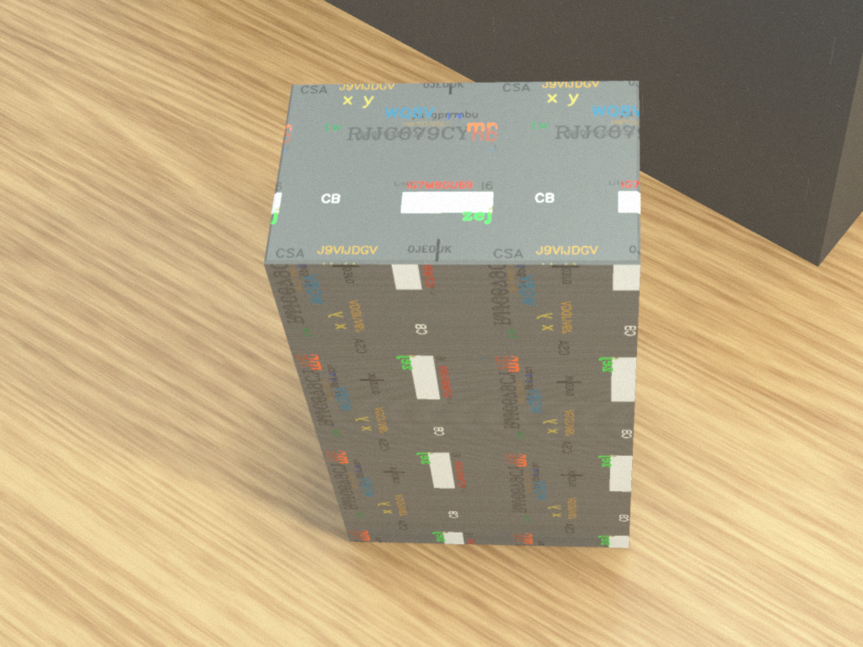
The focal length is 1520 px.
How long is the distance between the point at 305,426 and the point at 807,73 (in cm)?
21.5

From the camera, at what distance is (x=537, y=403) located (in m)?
0.44

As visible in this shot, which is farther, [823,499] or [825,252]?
[825,252]

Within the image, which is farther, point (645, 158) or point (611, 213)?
point (645, 158)

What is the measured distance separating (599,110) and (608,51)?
0.538 ft

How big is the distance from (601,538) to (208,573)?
136mm

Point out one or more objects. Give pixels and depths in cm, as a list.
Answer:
- box (465, 304): 40.0 cm

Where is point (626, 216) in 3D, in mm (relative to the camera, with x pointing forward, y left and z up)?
(388, -50, 27)

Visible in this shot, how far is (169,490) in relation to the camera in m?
0.55

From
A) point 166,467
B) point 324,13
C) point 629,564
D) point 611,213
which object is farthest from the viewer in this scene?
point 324,13

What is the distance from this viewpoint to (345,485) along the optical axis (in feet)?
1.62

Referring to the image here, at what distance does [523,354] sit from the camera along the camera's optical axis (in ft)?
1.37

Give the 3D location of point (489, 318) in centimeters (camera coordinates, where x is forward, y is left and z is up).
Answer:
(40.5, -1.5, 0.1)

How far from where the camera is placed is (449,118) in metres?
0.41

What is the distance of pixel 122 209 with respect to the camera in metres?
0.62

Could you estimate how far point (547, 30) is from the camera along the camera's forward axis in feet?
1.91

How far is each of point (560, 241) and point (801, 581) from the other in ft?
0.60

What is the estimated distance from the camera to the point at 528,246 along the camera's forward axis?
0.39 meters
